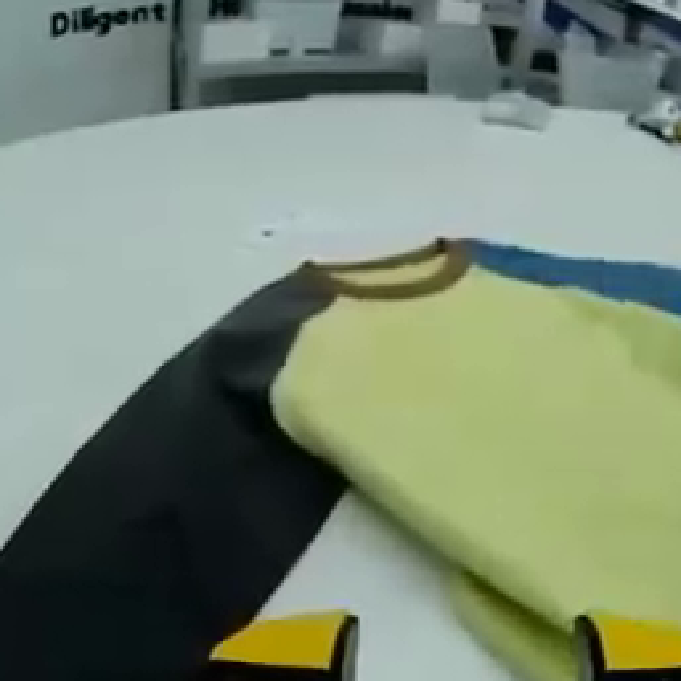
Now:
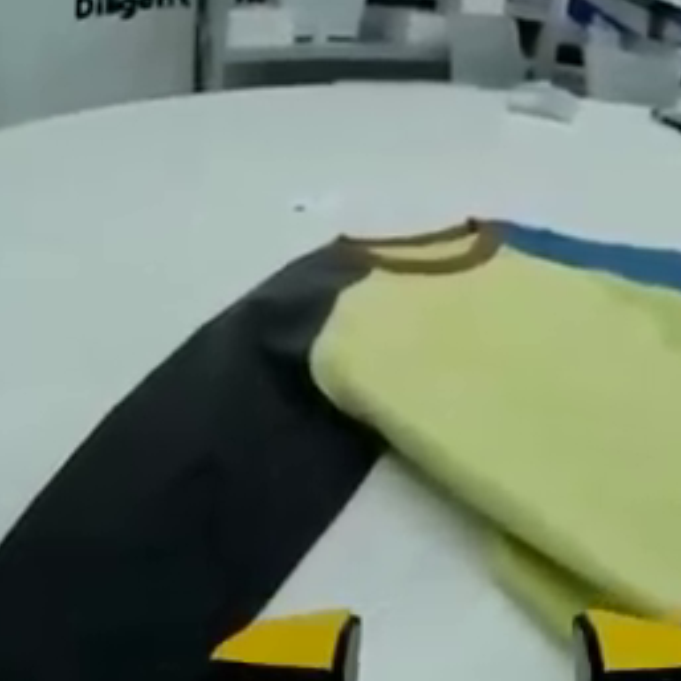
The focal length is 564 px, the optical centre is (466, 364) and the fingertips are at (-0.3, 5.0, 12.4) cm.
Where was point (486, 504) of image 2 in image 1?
[445, 543]
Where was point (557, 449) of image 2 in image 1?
[521, 479]
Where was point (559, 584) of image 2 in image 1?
[517, 619]
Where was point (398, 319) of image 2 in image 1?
[362, 349]
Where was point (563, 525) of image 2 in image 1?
[523, 561]
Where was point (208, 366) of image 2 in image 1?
[174, 401]
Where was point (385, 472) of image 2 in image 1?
[348, 510]
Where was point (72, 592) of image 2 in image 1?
[50, 628]
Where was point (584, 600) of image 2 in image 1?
[545, 634]
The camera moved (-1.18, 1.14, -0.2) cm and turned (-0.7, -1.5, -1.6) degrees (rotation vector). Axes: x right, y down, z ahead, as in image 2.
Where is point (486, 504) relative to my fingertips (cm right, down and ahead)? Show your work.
In image 1: (445, 543)
Lens distortion: small
Corrected for the turn = (445, 543) rotated by (0.7, 1.5, 1.6) degrees = (455, 535)
Disparity in x = 455 - 486 = -31 px
Pixels from centre = 455 - 466 = -11 px
Depth = (focal length · move right - pixels from centre · move ahead) / disparity = (564 · (-1.18) - (-11) · (-0.2)) / (-31) = (-665.52 - 2.2) / (-31) = -667.72 / (-31) = 21.5 cm
Right of the camera ≈ 0.8 cm
Down from the camera ≈ 5.5 cm
From the fingertips = (right, down, depth) - fingertips = (0.8, 5.5, 21.5) - (-0.3, 5.0, 12.4) = (1.1, 0.5, 9.1) cm
Would the fingertips close on that exact spot? no
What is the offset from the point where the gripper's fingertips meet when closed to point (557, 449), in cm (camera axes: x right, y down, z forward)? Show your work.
In image 1: (521, 479)
Lens distortion: small
Corrected for the turn = (521, 479) rotated by (0.7, 1.5, 1.6) degrees = (533, 474)
Disparity in y = 474 - 449 = 25 px
Pixels from centre = 474 - 364 = 110 px
Depth = (focal length · move down - pixels from centre · move ahead) / disparity = (564 · 1.14 - 110 · (-0.2)) / 25 = (642.96 - (-22)) / 25 = 664.96 / 25 = 26.6 cm
Right of the camera = (x - centre x) · depth / focal length = (557 - 466) · 26.6 / 564 = 4.3 cm
Down from the camera = (y - centre y) · depth / focal length = (449 - 364) · 26.6 / 564 = 4.0 cm
From the fingertips = (right, down, depth) - fingertips = (4.3, 4.0, 26.6) - (-0.3, 5.0, 12.4) = (4.6, -1.0, 14.2) cm
Would the fingertips close on that exact spot? no
